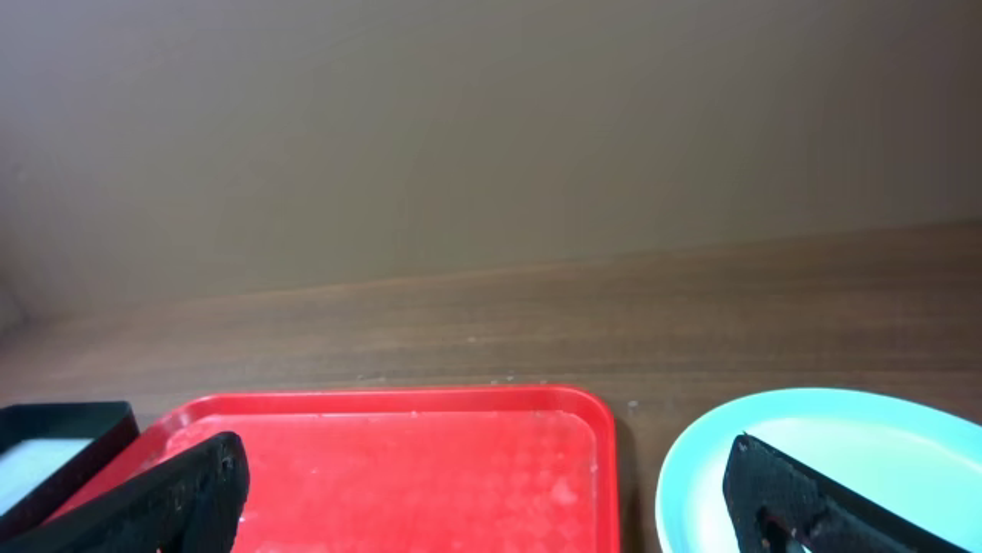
[request] Quick one: fingertip distance to the white plate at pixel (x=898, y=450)? (in centimeters) A rough figure will do.
[reply] 30 centimetres
